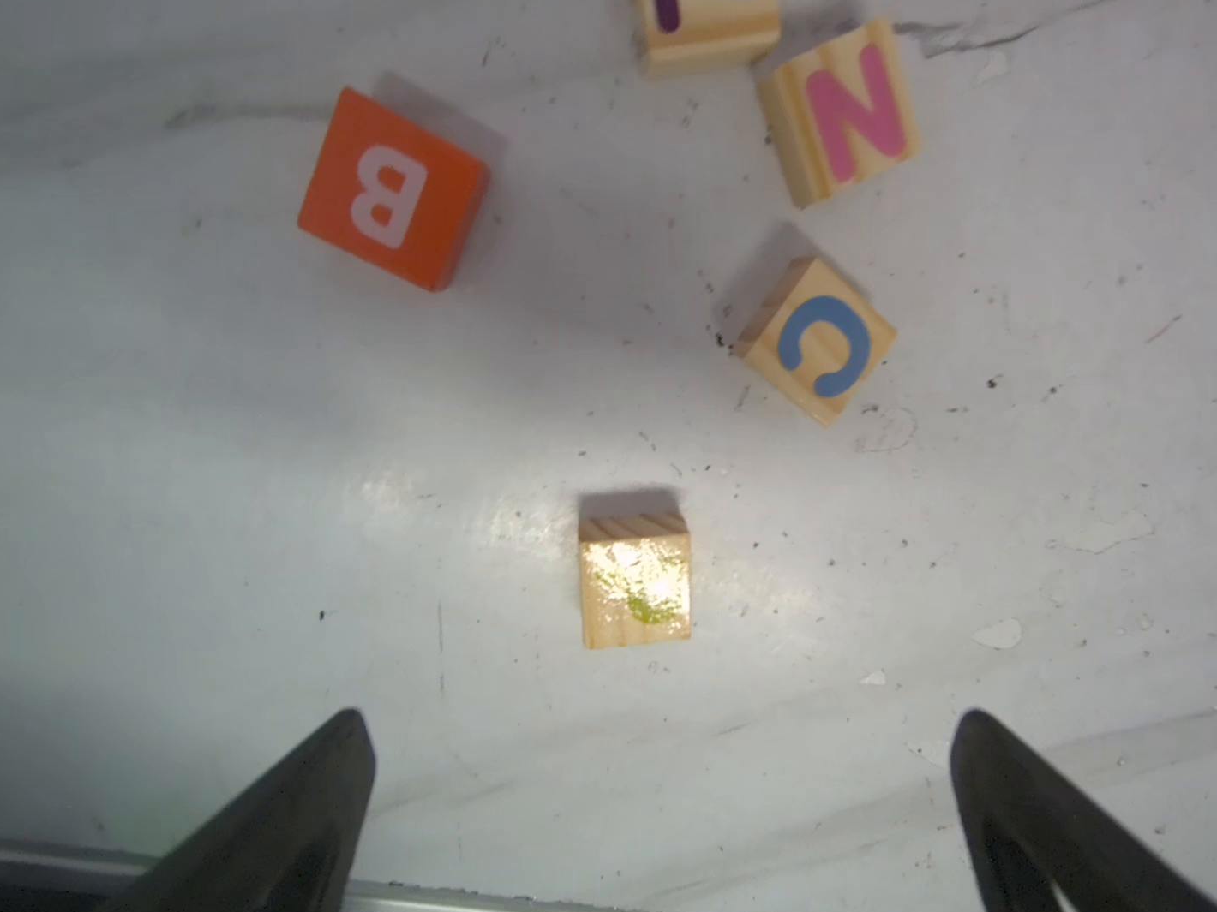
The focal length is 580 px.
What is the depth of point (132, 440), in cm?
14.0
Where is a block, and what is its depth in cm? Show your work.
Pixel: (393, 198)
Edge pixels: (361, 259), (423, 129)
Size in the image = sqrt((423 - 361)^2 + (259 - 129)^2) = 144 px
Physical size: about 2.9 cm
Depth = focal length * physical size / size in the image = 580 * 2.9 / 144 = 11.7 cm
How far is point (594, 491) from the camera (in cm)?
16.2
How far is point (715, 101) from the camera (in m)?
0.142
